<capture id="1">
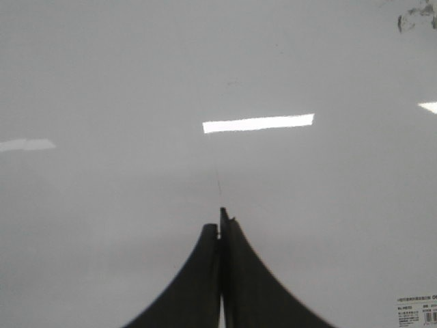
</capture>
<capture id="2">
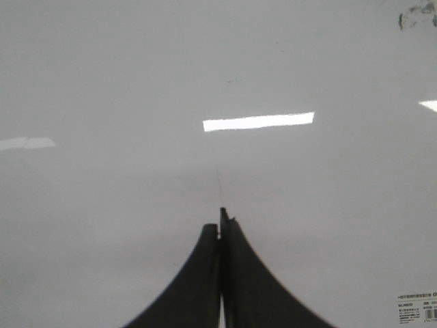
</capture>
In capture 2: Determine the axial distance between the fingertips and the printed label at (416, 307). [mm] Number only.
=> 131
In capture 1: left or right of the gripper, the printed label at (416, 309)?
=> right
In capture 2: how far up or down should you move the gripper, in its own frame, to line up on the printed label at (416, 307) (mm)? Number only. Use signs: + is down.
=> 153
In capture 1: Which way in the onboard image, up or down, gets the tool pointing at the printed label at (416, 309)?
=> down
